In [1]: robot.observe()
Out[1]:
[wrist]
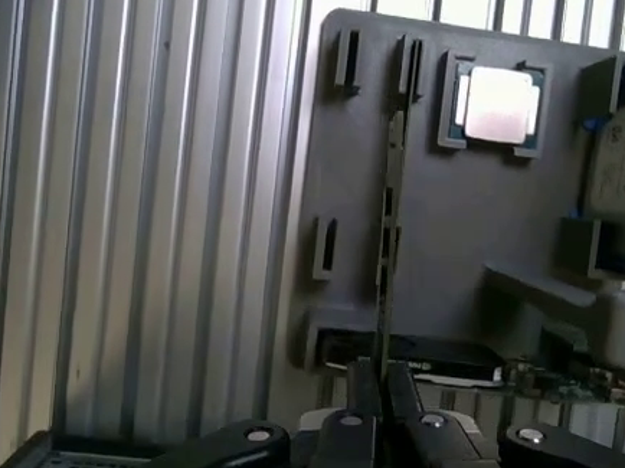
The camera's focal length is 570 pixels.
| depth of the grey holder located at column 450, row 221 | 34.4 centimeters |
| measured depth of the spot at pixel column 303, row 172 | 34.7 centimeters |
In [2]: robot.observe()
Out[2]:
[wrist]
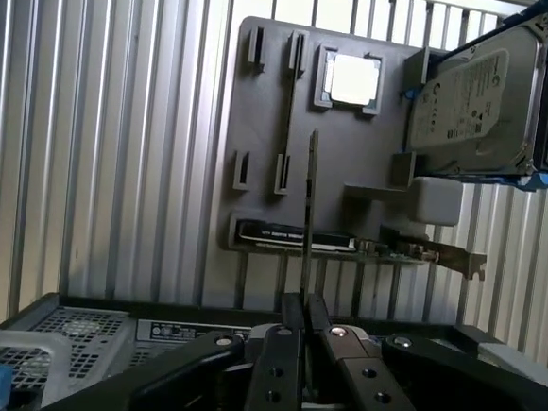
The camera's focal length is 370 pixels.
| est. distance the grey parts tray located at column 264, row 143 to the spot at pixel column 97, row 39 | 17.5 centimeters |
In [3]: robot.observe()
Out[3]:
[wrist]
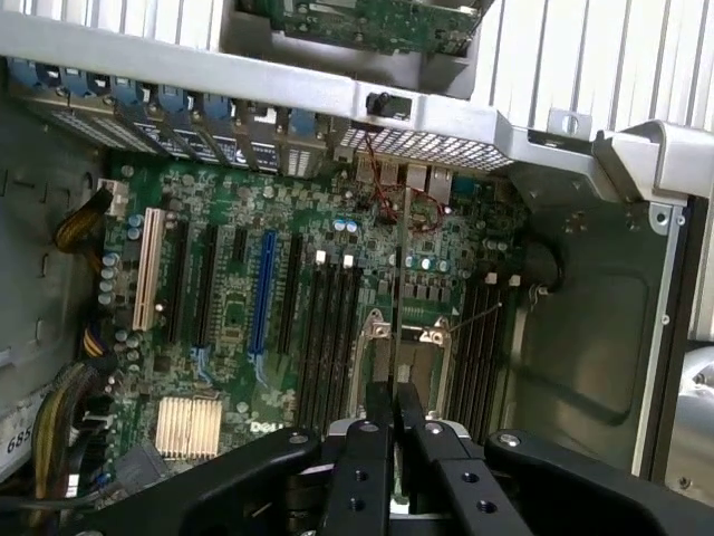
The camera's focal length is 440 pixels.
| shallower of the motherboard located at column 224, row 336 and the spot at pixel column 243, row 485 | the spot at pixel column 243, row 485 |
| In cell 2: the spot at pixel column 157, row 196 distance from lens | 34.5 centimeters |
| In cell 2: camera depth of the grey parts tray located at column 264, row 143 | 34.6 centimeters |
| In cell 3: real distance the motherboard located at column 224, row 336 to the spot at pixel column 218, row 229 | 8.2 centimeters |
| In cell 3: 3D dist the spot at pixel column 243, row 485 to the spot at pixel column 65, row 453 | 23.7 centimeters |
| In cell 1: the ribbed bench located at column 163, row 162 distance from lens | 34.4 centimeters |
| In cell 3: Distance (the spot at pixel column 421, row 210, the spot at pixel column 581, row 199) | 12.3 centimeters |
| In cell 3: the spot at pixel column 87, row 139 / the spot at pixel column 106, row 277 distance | 9.6 centimeters |
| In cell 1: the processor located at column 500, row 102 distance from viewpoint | 32.7 centimeters |
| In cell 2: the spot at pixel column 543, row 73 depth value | 22.0 centimeters |
